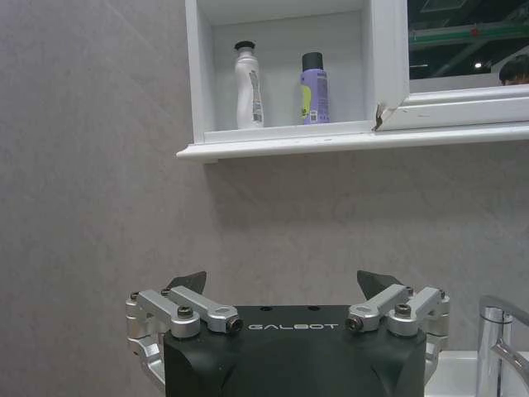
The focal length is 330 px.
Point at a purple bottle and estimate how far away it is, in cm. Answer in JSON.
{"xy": [314, 88], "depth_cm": 40.1}
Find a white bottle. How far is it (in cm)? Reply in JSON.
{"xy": [249, 87], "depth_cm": 40.4}
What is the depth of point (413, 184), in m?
0.441
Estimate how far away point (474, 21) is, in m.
0.531
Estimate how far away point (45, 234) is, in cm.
51.1
